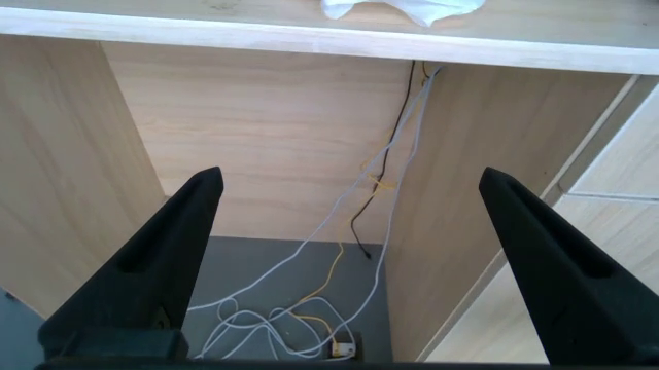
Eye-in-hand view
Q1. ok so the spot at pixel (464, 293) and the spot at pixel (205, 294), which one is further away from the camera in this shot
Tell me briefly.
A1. The spot at pixel (205, 294), I'd say.

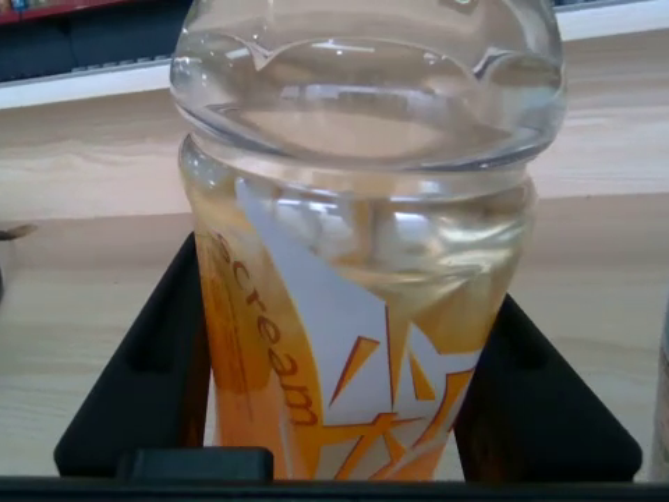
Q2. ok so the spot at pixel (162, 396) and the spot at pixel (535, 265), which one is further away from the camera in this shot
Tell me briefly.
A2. The spot at pixel (535, 265), I'd say.

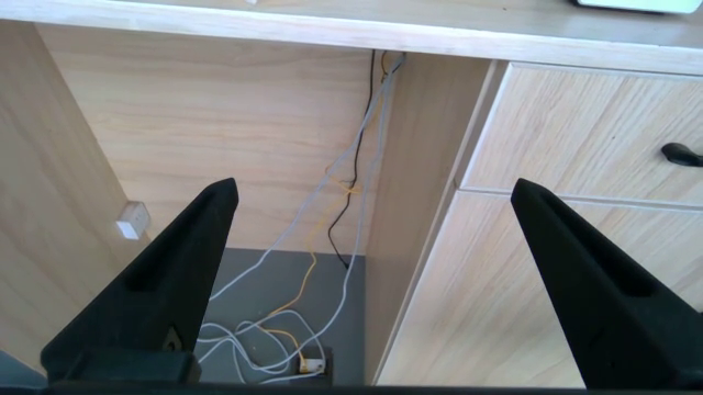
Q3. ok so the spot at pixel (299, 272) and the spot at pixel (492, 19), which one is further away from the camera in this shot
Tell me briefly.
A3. The spot at pixel (299, 272), I'd say.

